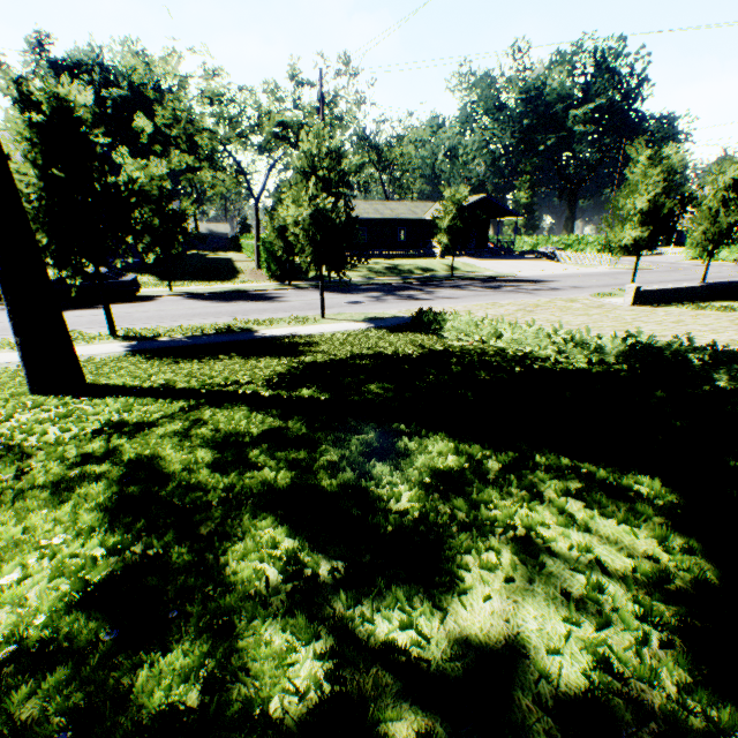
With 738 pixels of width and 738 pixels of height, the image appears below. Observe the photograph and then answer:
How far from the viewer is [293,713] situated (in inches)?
59.2

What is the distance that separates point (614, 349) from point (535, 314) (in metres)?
9.38

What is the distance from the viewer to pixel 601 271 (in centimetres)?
3238

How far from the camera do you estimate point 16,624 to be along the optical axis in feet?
6.20

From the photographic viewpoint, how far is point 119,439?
3975mm

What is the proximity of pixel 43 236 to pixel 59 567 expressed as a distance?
12.0 metres

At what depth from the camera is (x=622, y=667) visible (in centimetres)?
162

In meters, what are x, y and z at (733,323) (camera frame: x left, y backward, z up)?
(-10.93, -11.05, 1.36)

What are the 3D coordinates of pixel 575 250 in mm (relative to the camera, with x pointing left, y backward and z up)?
(-32902, -58656, 18788)

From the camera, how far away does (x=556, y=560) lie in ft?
7.19

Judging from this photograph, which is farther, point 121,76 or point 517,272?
point 121,76

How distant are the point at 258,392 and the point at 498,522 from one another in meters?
3.95

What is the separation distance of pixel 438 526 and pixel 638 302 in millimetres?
18712

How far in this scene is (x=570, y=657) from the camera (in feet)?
5.47

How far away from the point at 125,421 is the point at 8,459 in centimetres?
112

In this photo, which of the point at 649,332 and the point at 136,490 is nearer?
the point at 136,490

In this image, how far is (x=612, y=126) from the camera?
70.4m

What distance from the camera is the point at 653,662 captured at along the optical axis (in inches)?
64.4

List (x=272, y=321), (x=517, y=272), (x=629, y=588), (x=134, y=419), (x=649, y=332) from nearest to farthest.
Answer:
(x=629, y=588) < (x=134, y=419) < (x=649, y=332) < (x=272, y=321) < (x=517, y=272)

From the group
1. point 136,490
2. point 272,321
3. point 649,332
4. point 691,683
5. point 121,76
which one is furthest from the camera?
point 121,76

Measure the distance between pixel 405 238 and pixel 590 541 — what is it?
1791 inches

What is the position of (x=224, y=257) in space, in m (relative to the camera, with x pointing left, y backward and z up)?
(17.04, -43.44, 13.10)

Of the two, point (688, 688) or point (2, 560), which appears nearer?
point (688, 688)
